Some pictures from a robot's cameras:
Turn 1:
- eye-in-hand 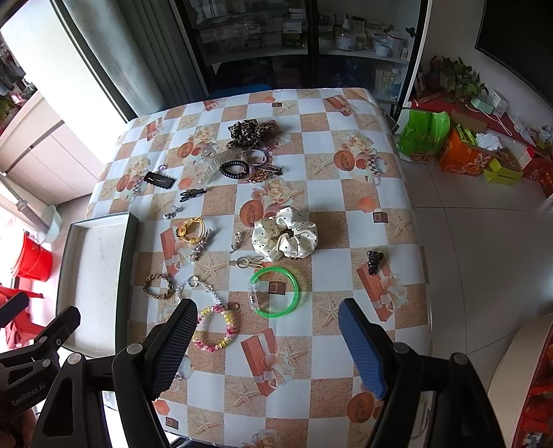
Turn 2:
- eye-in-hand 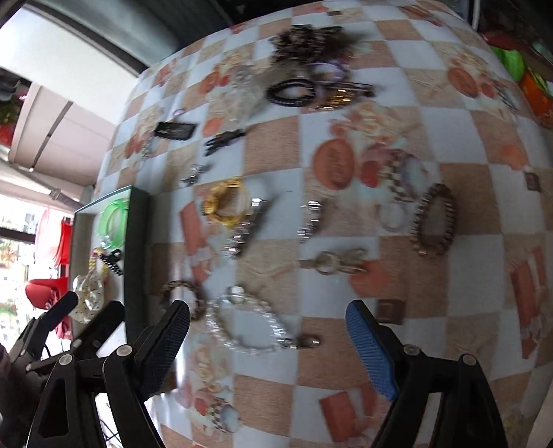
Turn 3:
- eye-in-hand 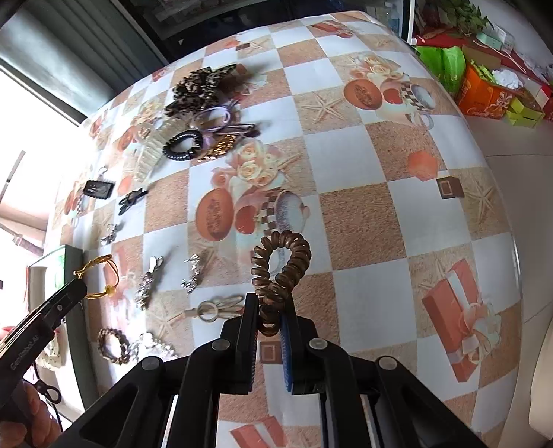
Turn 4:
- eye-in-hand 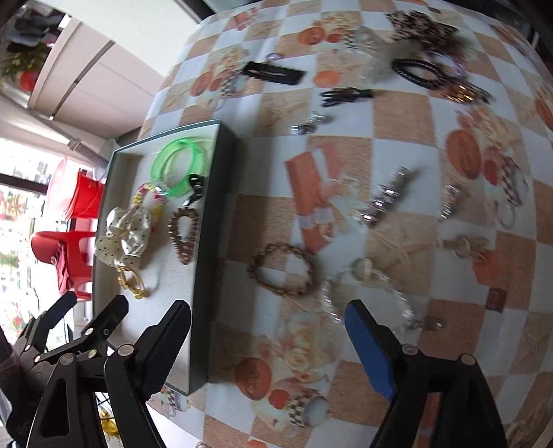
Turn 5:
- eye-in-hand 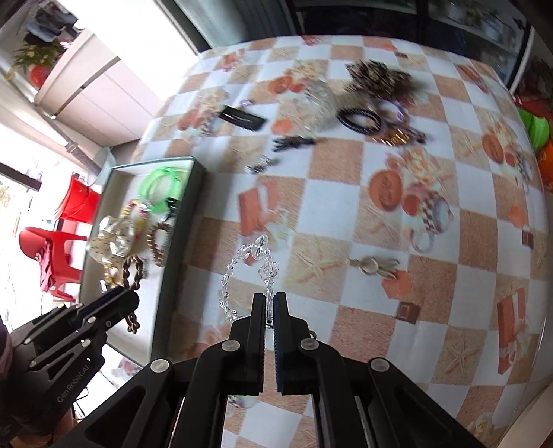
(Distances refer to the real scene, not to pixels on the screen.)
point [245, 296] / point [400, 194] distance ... 20.9 centimeters.
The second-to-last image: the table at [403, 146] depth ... 17.7 centimeters.
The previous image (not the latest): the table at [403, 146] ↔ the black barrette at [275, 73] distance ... 17.3 centimeters.
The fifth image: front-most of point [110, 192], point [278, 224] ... Point [278, 224].
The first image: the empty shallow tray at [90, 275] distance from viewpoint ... 35.8 centimeters.
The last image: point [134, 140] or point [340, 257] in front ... Point [340, 257].
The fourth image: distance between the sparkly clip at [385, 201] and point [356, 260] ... 5.4 centimeters.
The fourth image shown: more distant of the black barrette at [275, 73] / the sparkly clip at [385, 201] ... The black barrette.
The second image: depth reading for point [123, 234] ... 26.7 centimeters.
